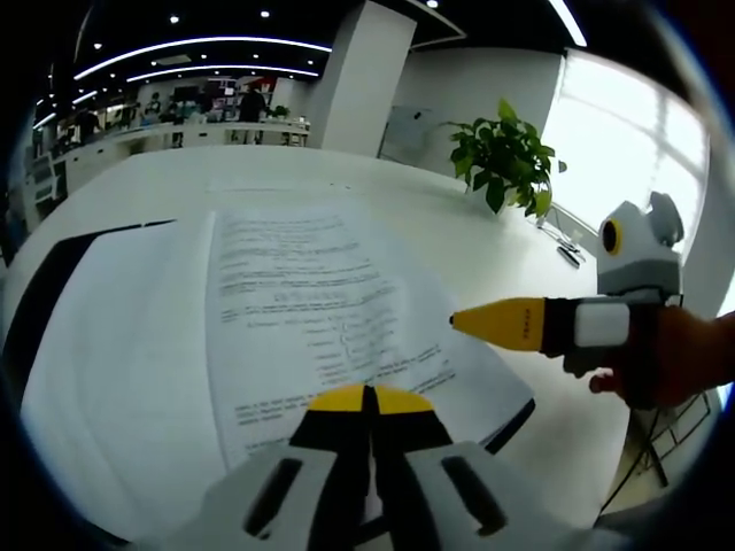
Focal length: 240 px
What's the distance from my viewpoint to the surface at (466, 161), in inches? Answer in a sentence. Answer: I'd estimate 24.1 inches.
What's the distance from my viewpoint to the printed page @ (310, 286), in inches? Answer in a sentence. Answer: I'd estimate 7.0 inches.
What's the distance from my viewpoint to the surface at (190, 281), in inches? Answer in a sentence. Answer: I'd estimate 5.7 inches.
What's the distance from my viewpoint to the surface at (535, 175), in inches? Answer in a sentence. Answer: I'd estimate 20.2 inches.
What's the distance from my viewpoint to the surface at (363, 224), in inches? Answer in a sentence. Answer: I'd estimate 12.2 inches.
